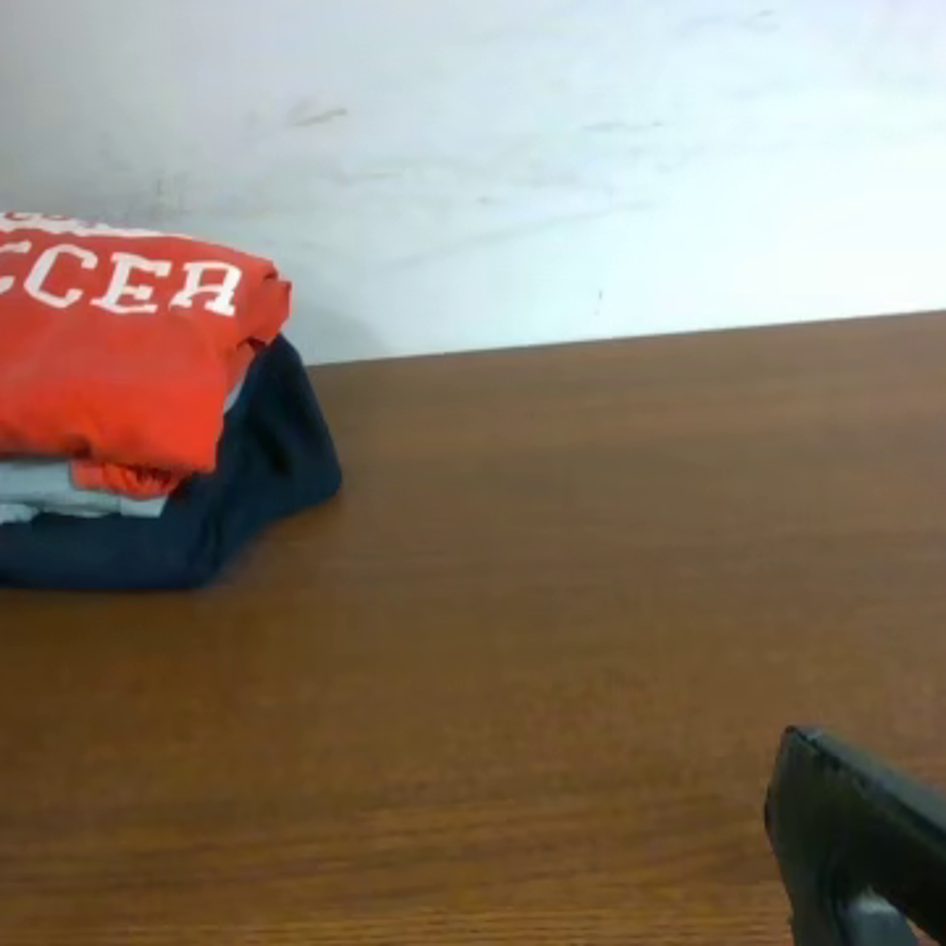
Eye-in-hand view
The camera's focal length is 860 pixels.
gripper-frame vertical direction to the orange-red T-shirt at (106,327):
down
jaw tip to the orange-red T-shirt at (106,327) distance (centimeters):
36.7
